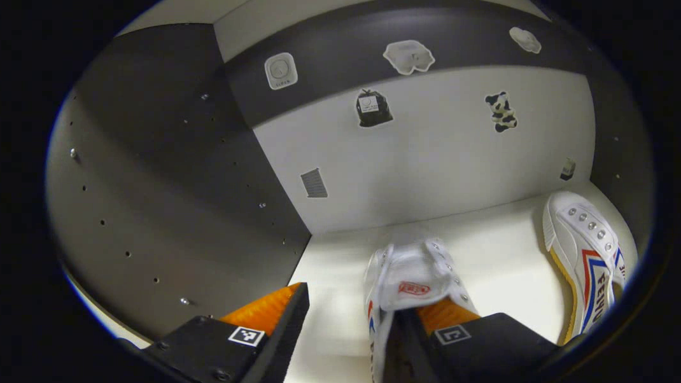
Query: How far are pixel (224, 90) and the white shelf @ (499, 238) from each other (centimetres)? Use a full sentence.
Result: A string stretched from pixel (224, 90) to the white shelf @ (499, 238) would measure 38.4 cm.
Query: Looking at this photo, is the white shelf @ (499, 238) or pixel (434, 74) farther from where the picture was taken? Use a full sentence.
Result: Comparing the white shelf @ (499, 238) with pixel (434, 74), the object at greater depth is the white shelf @ (499, 238).
Query: Depth reading at pixel (349, 161) (centimetres)? Use a full sentence.
Result: The camera's distance to pixel (349, 161) comes out to 22.2 cm.
Query: Depth reading at pixel (513, 137) (centimetres)? Use a full sentence.
Result: Seen from the camera, pixel (513, 137) lies at a depth of 15.5 cm.
Query: Need to know the nearer one: pixel (483, 193) or pixel (230, 280). Use a full sentence.
Result: Weighing pixel (483, 193) against pixel (230, 280) for camera distance, the nearer is pixel (230, 280).
Query: Is pixel (311, 231) or pixel (224, 90) the nearer one? Use a full sentence.
Result: When pixel (311, 231) and pixel (224, 90) are compared by distance to the camera, the closer is pixel (224, 90).
